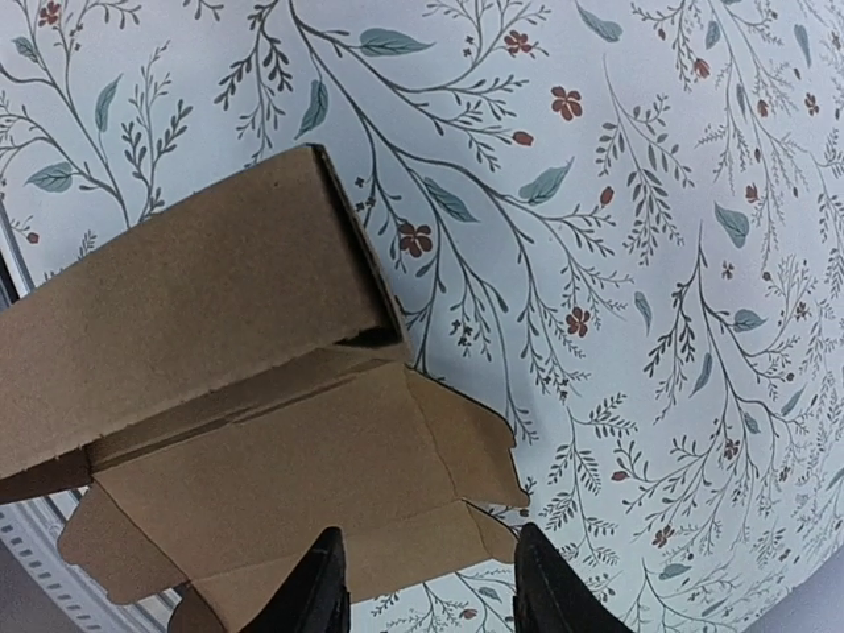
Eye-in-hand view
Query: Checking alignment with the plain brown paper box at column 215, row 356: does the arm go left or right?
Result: left
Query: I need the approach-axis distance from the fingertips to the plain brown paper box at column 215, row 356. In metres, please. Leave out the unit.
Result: 0.017
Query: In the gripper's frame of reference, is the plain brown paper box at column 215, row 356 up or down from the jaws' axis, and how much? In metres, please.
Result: up: 0.040
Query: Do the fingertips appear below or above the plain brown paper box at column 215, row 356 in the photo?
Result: below
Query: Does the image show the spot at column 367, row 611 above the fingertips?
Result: no
